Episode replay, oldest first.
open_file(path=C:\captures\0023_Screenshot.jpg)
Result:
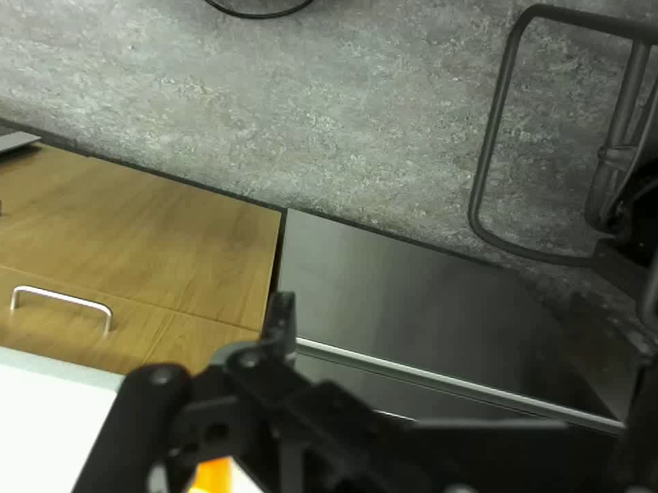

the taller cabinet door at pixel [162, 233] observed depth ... 88.5cm
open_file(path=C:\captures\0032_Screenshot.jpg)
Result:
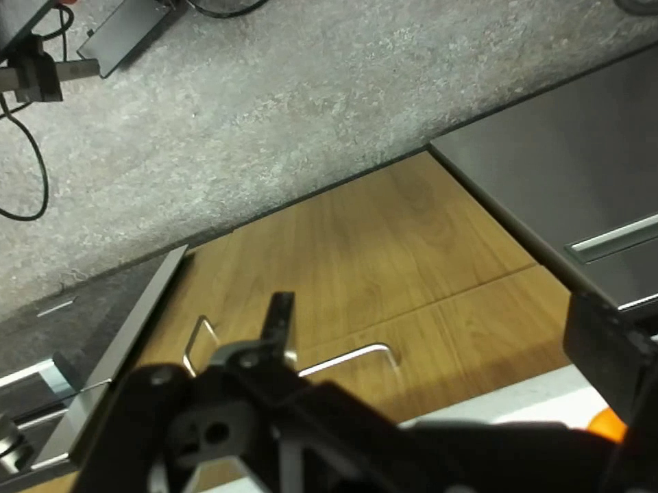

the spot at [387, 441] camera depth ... 8.4cm
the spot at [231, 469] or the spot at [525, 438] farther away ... The spot at [231, 469]
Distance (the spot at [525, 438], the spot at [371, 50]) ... 110.7cm
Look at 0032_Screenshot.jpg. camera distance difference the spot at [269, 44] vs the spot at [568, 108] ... 16.2cm
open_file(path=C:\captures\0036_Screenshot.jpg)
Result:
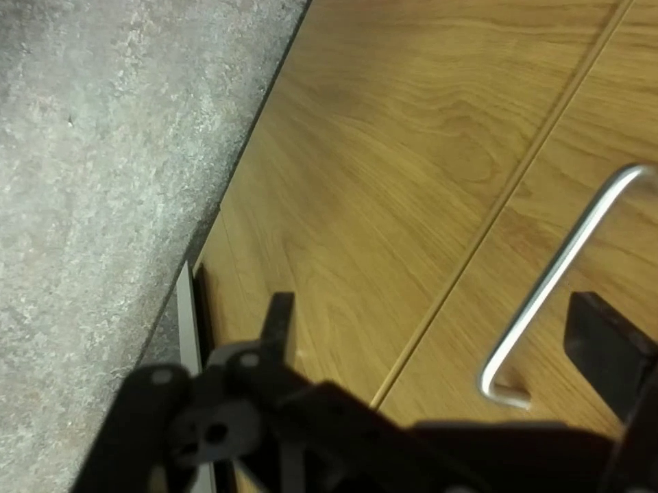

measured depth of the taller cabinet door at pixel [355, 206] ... 41.9cm
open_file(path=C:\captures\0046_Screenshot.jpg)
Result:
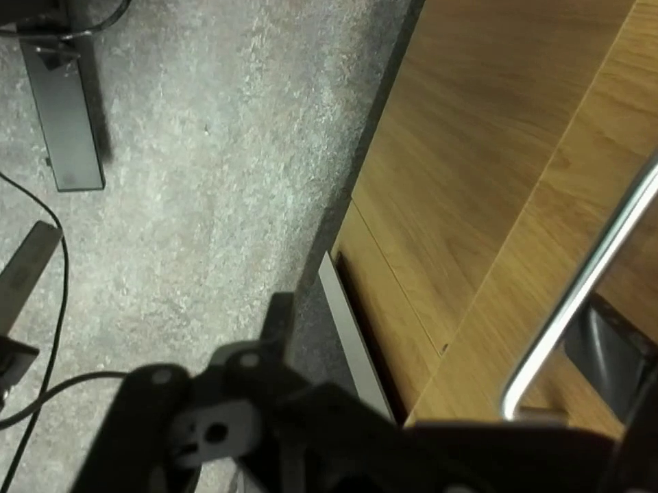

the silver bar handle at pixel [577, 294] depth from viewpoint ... 15.0cm
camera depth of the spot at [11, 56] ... 74.2cm
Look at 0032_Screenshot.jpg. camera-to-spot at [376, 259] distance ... 69.7cm
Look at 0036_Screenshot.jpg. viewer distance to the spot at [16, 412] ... 97.1cm
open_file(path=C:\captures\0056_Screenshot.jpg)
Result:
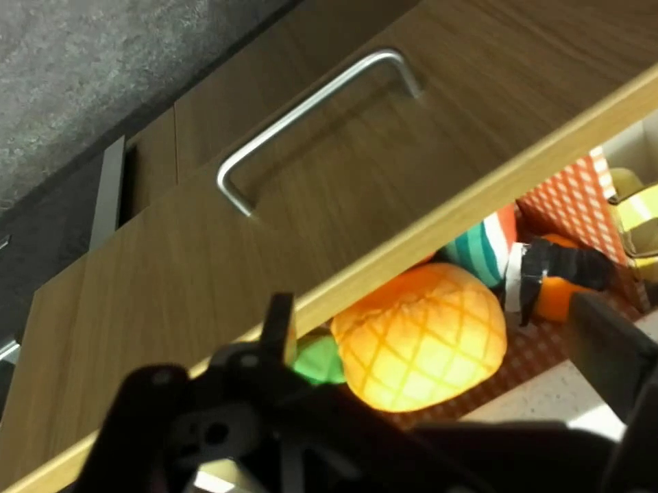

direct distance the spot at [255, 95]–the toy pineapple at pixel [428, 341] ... 54.4cm
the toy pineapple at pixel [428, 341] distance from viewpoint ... 26.7cm
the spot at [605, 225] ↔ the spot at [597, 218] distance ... 0.6cm
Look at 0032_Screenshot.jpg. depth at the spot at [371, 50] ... 109.7cm
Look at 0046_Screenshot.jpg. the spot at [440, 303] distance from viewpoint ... 52.9cm
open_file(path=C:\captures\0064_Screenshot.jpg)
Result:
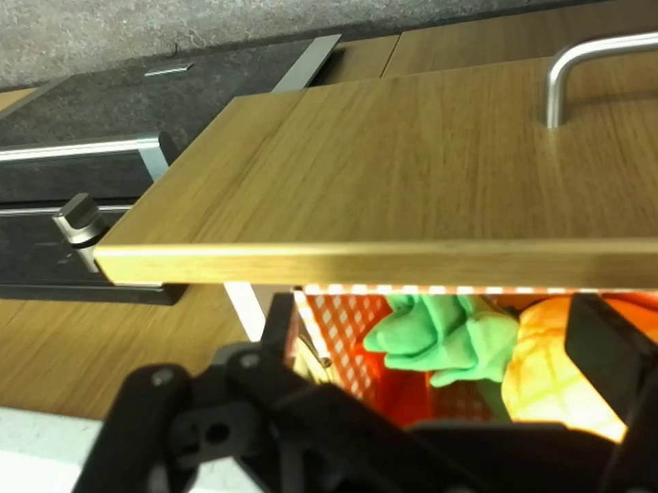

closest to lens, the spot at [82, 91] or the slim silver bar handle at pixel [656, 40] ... The slim silver bar handle at pixel [656, 40]
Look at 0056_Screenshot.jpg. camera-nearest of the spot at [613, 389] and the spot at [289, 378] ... The spot at [289, 378]
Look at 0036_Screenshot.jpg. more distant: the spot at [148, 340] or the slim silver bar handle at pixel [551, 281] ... The spot at [148, 340]
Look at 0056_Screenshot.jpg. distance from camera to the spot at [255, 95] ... 71.5cm
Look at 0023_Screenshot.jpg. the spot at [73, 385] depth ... 46.2cm
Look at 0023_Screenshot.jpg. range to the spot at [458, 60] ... 122.9cm
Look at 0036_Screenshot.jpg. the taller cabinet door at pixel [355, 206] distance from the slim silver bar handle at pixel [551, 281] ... 23.2cm
